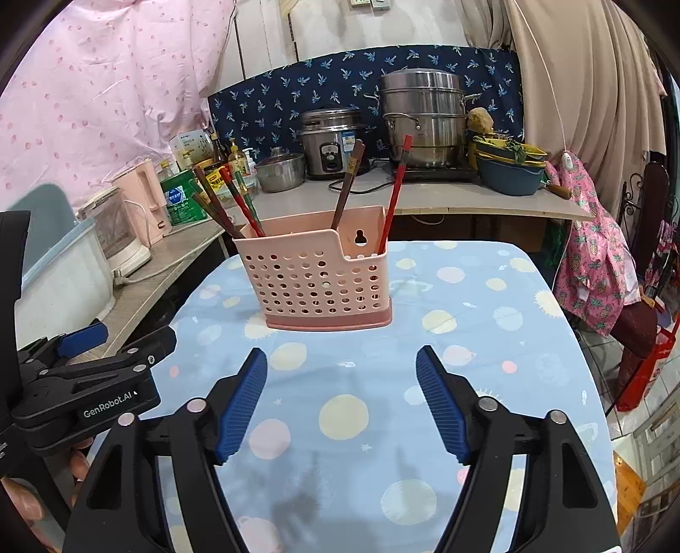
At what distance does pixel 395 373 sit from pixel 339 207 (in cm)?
20.5

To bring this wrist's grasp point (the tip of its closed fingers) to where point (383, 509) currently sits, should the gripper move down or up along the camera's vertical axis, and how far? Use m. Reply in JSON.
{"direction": "down", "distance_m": 0.158}

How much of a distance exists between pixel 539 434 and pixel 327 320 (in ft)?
1.006

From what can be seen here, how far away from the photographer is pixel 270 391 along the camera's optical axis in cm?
28.9

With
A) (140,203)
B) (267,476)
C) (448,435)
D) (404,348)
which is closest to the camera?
(448,435)

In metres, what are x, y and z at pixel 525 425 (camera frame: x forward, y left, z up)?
(0.062, -0.060, -0.046)

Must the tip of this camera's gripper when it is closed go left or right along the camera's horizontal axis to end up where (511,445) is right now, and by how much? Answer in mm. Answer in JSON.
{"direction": "right", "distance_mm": 46}

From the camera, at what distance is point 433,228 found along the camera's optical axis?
701 mm

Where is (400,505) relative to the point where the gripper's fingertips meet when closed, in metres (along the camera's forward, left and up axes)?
(0.036, -0.050, -0.154)

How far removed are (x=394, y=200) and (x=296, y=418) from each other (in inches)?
10.59

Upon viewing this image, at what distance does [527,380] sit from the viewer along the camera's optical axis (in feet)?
0.757

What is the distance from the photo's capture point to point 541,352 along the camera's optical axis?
0.253 m

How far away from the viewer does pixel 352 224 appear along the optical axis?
0.331 metres

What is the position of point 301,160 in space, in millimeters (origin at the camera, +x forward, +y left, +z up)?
(855, 143, 446)

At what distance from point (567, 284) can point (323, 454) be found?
0.919 meters

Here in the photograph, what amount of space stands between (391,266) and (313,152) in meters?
0.600

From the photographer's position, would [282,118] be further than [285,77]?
Yes

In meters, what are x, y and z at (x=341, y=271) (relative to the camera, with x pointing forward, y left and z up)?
(0.307, 0.000, 0.017)

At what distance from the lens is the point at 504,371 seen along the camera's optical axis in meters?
0.250

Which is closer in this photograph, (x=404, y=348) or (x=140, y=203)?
(x=404, y=348)

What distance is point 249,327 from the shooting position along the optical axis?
0.389 meters

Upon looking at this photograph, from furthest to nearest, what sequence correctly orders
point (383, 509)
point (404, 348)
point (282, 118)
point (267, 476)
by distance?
point (282, 118)
point (404, 348)
point (267, 476)
point (383, 509)

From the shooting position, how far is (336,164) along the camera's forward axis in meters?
0.836

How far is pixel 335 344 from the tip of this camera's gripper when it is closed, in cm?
21.0

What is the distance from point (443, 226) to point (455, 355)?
506 mm

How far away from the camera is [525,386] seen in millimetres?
227
